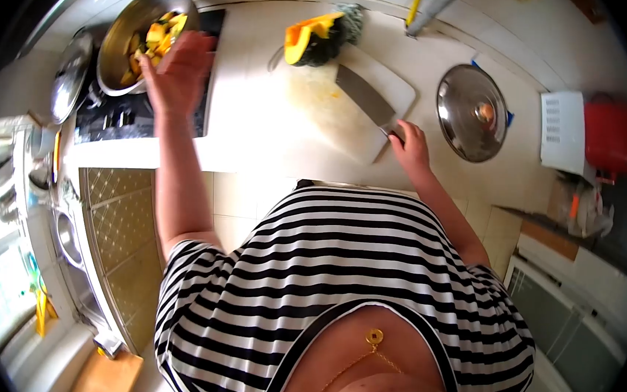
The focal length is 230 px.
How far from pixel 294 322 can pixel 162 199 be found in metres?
0.290

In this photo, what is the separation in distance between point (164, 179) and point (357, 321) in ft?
1.103

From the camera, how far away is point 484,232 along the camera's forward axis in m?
1.419

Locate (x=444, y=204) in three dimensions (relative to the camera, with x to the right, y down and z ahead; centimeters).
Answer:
(24.5, 1.3, 37.4)

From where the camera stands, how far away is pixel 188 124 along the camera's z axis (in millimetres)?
309

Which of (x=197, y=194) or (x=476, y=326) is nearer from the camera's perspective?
(x=476, y=326)

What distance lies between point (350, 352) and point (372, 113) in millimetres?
529

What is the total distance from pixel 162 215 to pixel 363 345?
1.126ft

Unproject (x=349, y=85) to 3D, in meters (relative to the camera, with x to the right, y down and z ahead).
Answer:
(0.092, -0.283, 0.525)

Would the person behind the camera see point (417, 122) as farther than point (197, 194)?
Yes

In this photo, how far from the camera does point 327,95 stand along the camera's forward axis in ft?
1.746

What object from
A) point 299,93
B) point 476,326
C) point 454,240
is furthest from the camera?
point 299,93

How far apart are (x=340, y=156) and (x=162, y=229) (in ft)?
1.450

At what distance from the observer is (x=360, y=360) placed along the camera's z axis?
13.5 cm

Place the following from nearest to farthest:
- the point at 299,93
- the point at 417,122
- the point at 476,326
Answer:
the point at 476,326
the point at 299,93
the point at 417,122

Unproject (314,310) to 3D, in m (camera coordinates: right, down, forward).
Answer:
(0.001, 0.095, 0.171)

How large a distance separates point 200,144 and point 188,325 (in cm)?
53.3

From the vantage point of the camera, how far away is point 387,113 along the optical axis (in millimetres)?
532

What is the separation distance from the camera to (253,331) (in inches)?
6.12

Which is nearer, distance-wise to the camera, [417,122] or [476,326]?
[476,326]

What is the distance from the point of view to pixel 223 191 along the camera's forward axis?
130.1 centimetres

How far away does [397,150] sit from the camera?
488mm

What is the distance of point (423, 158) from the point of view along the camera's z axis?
1.497 feet
